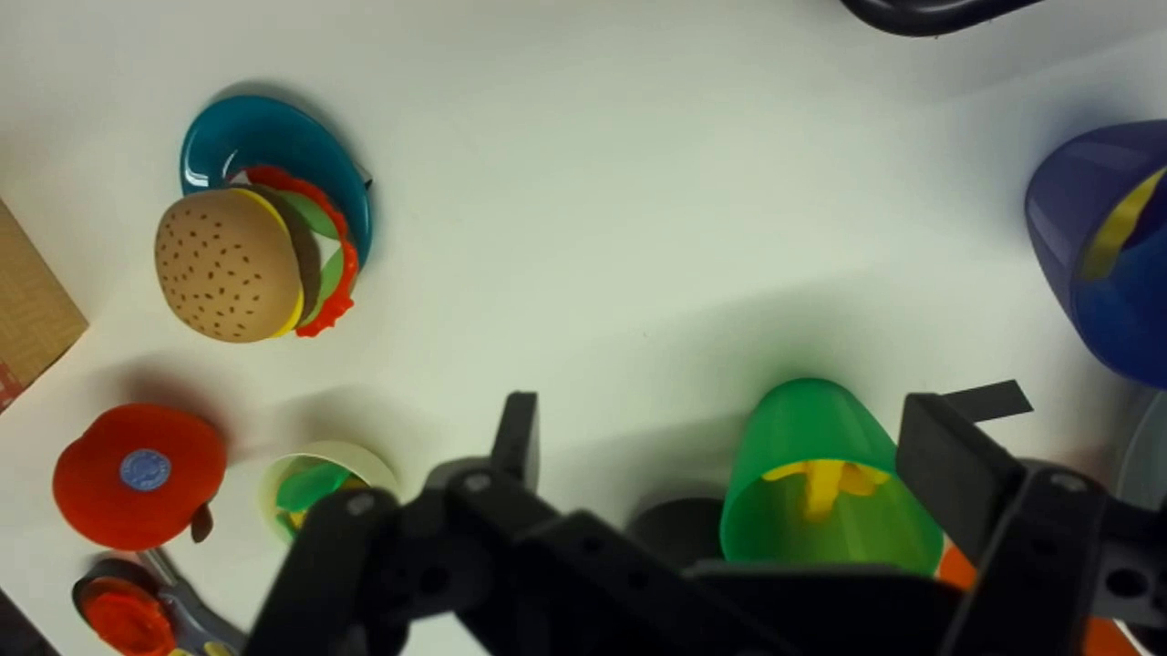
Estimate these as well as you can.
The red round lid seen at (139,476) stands 73 mm high.
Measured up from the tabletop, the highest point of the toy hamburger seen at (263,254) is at 71 mm.
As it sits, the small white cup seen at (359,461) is 36 mm tall.
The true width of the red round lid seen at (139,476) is 71 mm.
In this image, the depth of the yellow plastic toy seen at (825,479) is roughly 290 mm.
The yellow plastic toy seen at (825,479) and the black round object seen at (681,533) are 73 mm apart.
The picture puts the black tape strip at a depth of 289 mm.
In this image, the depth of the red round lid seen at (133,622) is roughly 466 mm.
